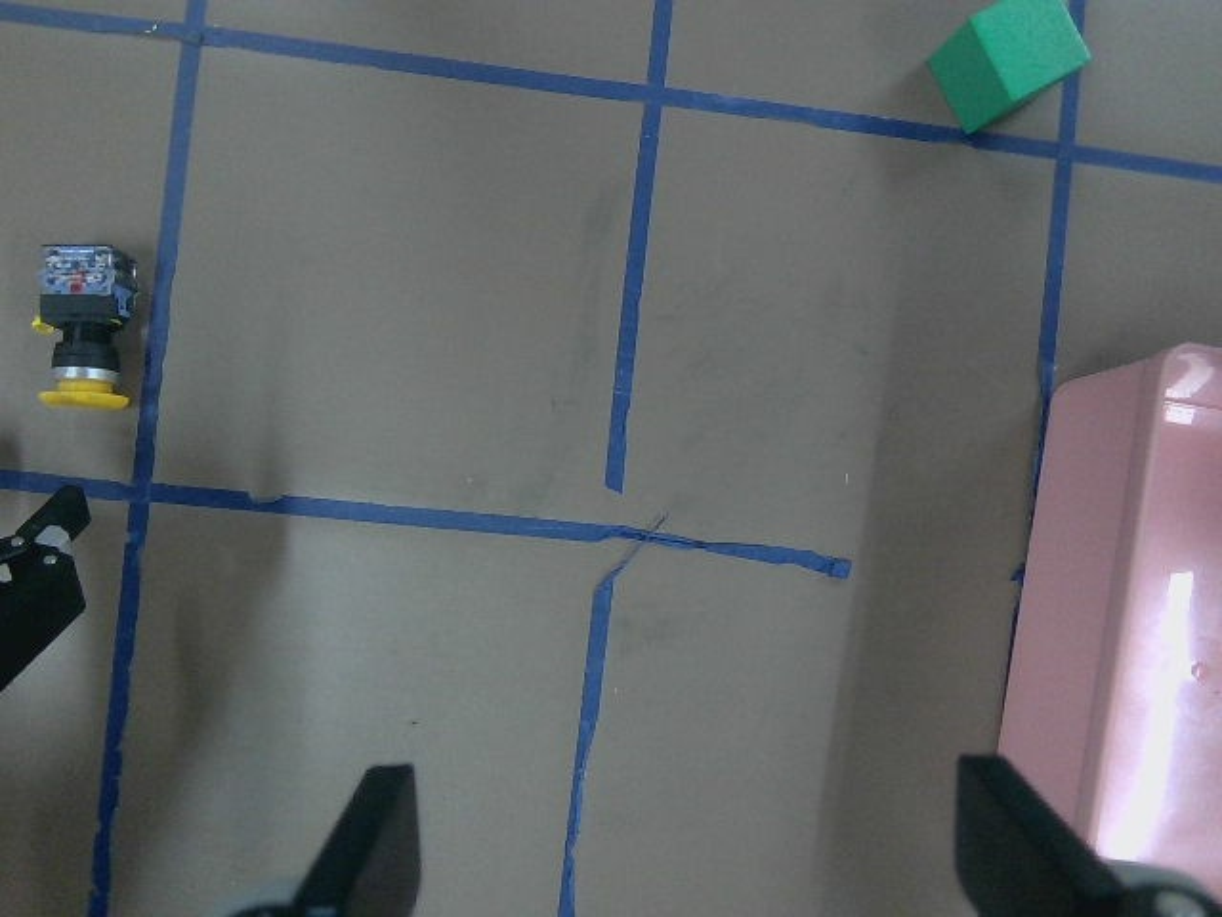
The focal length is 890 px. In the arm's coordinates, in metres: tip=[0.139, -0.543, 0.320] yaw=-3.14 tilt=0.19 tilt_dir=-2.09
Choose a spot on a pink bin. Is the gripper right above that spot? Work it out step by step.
Pink bin: at (1114, 696)
Spot straight below the gripper: (585, 597)
Gap right in the picture ≈ 0.236 m
Gap up in the picture ≈ -0.043 m
Picture right, in the arm's axes = (cos(yaw), sin(yaw)) = (cos(-3.14), sin(-3.14)) = (-1.000, -0.002)
Picture up, in the arm's axes = (-sin(yaw), cos(yaw)) = (0.002, -1.000)
Move = gap right × picture right + gap up × picture up = 0.236 × (-1.000, -0.002) + (-0.043) × (0.002, -1.000) = (-0.236, 0.043) m
Target = tip + move = (0.139, -0.543) + (-0.236, 0.043) = (-0.097, -0.500) m
Length of the move = √((-0.236)² + 0.043²) = 0.240 m
Lined up (within 0.02 m)? 0.240 ≥ 0.02, so no
